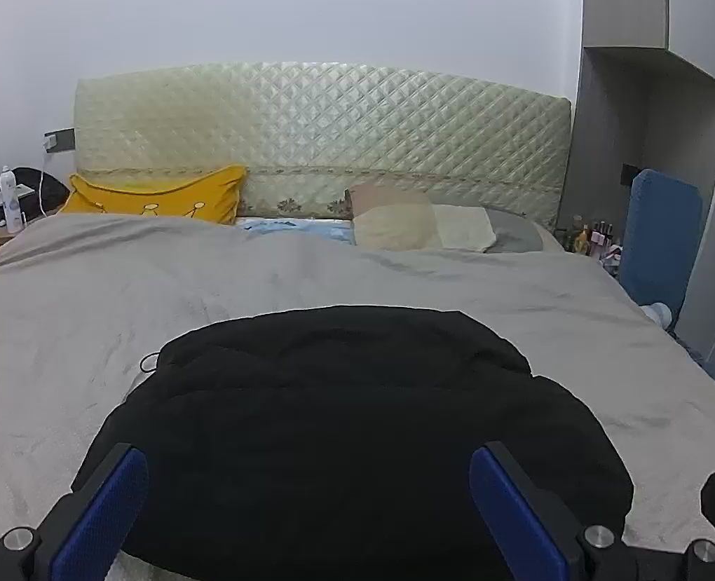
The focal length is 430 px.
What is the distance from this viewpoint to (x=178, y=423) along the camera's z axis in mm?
342

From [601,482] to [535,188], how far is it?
4.233ft

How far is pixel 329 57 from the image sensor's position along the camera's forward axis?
129.1 cm

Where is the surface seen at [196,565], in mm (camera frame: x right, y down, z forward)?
(-127, 223, 281)

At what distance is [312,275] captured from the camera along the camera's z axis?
925mm

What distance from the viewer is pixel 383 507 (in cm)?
30.4

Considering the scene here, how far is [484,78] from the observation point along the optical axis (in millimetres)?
1353

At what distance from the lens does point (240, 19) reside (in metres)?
1.21

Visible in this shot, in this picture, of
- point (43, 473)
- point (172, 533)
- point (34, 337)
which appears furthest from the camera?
point (34, 337)

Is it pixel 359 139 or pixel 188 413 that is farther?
pixel 359 139

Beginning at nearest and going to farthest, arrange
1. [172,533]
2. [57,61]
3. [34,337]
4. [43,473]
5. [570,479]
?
[172,533], [570,479], [43,473], [34,337], [57,61]

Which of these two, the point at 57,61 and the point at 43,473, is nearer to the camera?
the point at 43,473

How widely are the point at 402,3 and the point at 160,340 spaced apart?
4.263ft

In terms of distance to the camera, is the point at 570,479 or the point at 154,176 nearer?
the point at 570,479

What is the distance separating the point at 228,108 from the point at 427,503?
4.291 feet

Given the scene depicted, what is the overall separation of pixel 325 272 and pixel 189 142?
740 mm

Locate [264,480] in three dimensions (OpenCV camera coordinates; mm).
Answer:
(-71, 149, 311)

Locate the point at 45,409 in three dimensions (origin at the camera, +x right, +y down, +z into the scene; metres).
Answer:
(-0.451, 0.167, 0.488)

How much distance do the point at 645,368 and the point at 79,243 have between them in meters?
1.37

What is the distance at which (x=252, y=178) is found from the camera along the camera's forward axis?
1.36m

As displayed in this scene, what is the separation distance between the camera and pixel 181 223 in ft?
3.50

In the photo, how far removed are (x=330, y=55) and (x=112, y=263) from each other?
37.59 inches

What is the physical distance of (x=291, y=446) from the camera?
1.089ft
